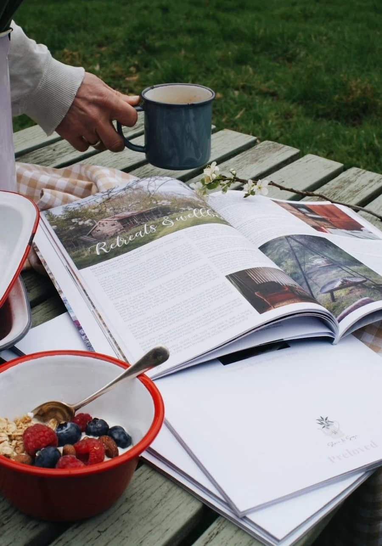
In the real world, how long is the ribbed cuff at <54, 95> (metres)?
0.077
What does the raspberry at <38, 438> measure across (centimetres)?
1.8
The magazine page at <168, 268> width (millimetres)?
168
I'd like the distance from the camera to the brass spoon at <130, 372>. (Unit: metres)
0.710
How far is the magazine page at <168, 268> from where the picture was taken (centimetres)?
88.4
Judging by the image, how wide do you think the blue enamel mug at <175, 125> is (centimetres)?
9.8
